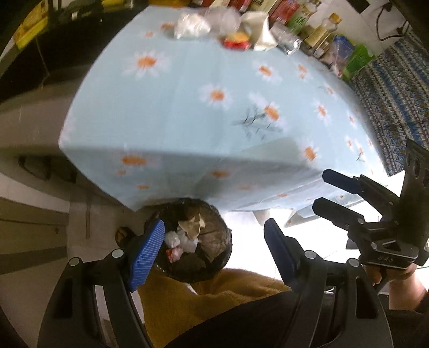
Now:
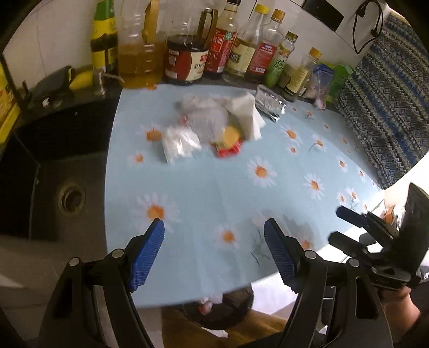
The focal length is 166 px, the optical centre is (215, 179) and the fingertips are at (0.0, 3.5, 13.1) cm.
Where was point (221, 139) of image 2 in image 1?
[230, 33]
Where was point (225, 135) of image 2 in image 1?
[235, 34]
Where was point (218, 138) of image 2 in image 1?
[228, 31]
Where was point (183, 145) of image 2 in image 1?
[193, 24]
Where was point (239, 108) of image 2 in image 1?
[252, 18]
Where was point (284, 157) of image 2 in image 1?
[291, 75]
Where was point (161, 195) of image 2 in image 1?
[158, 52]
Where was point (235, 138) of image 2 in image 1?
[243, 39]
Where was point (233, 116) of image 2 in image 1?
[245, 24]
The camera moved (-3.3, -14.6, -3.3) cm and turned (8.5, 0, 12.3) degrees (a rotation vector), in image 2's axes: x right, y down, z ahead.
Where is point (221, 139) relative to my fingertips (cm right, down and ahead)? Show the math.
In image 1: (230, 33)
Lens distortion: too large to triangulate
Depth ≈ 26.5 cm
Right of the camera = (x − centre x) × depth / focal length = (221 − 215) × 26.5 / 166 = 1.0 cm
Down from the camera = (y − centre y) × depth / focal length = (139 − 179) × 26.5 / 166 = -6.4 cm
From the fingertips = (right, down, depth) − fingertips = (1.0, -6.4, 26.5) − (0.0, 3.5, 13.1) = (1.0, -9.9, 13.4) cm
Is that point where the fingertips would close? no
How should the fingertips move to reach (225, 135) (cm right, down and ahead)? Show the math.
In image 1: (235, 34)
Lens distortion: too large to triangulate
Depth ≈ 27.2 cm
Right of the camera ≈ 1.8 cm
Down from the camera ≈ -7.3 cm
From the fingertips = (right, down, depth) − fingertips = (1.8, -7.3, 27.2) − (0.0, 3.5, 13.1) = (1.8, -10.8, 14.1) cm
Is that point where the fingertips would close? no
